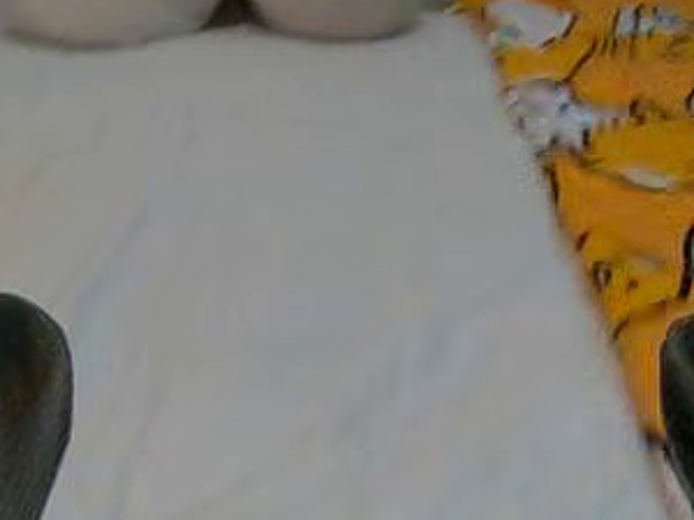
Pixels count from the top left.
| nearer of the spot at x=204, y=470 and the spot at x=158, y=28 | the spot at x=204, y=470 |
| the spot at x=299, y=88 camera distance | 835 millimetres |
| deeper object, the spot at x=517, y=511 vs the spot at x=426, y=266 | the spot at x=426, y=266 |
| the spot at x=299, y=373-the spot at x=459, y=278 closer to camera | the spot at x=299, y=373 |
